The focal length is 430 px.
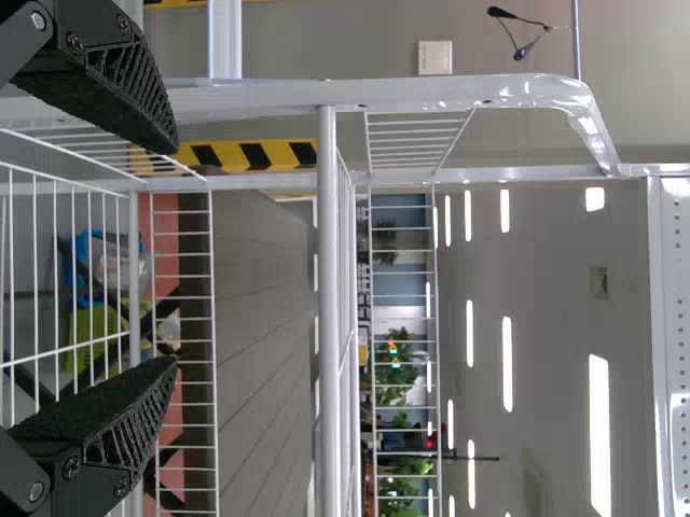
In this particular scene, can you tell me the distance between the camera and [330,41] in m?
1.54

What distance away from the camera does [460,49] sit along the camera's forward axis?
58.60 inches

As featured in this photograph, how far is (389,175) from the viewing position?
0.51 metres

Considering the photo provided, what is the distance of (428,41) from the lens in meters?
1.50

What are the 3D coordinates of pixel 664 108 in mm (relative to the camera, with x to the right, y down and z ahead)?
(1078, -493, 1410)

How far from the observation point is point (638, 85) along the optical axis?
141.9 centimetres

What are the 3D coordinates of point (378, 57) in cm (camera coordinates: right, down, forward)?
(12.5, -71.2, 152.3)

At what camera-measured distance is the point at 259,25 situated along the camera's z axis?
157.8 centimetres

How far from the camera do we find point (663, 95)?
4.625 ft

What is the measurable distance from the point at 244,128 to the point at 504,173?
50.24 inches

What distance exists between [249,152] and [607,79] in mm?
1275

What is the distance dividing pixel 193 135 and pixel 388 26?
82.5 centimetres

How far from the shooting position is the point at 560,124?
1.45 m

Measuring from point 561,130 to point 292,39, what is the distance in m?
1.02

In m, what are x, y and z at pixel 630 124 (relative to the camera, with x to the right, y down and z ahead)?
(0.970, -0.442, 1.423)

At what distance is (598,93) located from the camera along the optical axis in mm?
1433
